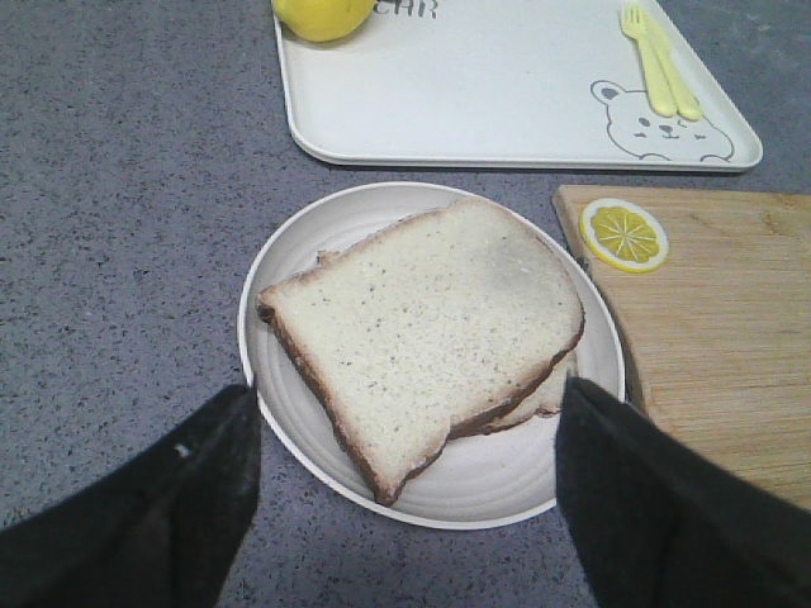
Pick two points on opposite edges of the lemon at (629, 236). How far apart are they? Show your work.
Real span: about 6.0 cm
Edge pixels: (581, 213), (666, 255)
Apparent span = sqrt((666 - 581)^2 + (255 - 213)^2) = 95 px
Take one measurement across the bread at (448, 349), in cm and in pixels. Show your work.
Real span: about 10.6 cm
Edge pixels: (375, 233), (492, 419)
Apparent span = sqrt((492 - 375)^2 + (419 - 233)^2) = 220 px
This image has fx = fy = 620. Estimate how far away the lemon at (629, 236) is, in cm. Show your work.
Distance from the camera = focal length * real span / apparent span = 620 * 6.0 / 95 = 39.2 cm
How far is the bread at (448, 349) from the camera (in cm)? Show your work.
Distance from the camera = focal length * real span / apparent span = 620 * 10.6 / 220 = 29.9 cm
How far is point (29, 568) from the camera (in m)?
0.061
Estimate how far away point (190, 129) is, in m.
0.395
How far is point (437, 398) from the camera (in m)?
0.272
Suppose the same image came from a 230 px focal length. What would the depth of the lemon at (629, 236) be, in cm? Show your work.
Distance from the camera = focal length * real span / apparent span = 230 * 6.0 / 95 = 14.5 cm
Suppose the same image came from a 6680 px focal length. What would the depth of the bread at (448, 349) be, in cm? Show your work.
Distance from the camera = focal length * real span / apparent span = 6680 * 10.6 / 220 = 321.9 cm
